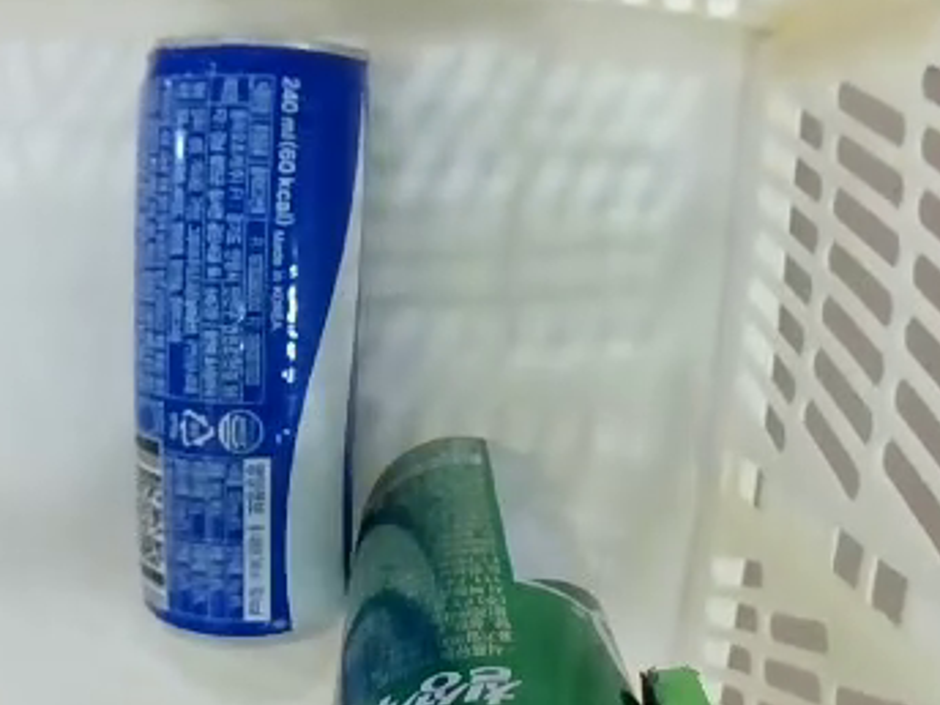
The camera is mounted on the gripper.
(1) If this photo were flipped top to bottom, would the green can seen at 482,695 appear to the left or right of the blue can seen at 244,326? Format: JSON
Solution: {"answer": "right"}
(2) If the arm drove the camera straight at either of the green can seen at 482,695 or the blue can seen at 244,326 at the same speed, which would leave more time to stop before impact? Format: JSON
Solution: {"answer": "the blue can"}
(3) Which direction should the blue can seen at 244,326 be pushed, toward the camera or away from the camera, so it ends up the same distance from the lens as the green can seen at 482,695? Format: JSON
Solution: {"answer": "toward the camera"}
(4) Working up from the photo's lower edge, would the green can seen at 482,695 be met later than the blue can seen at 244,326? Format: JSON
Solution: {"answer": "no"}
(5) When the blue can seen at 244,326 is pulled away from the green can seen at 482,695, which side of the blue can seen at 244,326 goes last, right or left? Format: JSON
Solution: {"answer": "right"}
